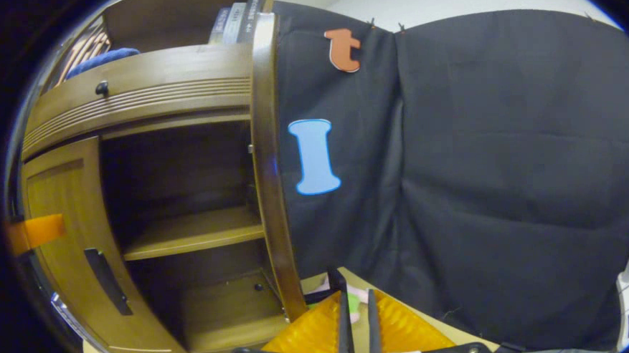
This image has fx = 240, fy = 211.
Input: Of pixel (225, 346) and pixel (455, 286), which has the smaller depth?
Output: pixel (225, 346)
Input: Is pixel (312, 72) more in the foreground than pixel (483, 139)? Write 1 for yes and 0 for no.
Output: 0
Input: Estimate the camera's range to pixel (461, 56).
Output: 653 mm
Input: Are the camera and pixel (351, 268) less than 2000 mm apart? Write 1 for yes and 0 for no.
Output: 1
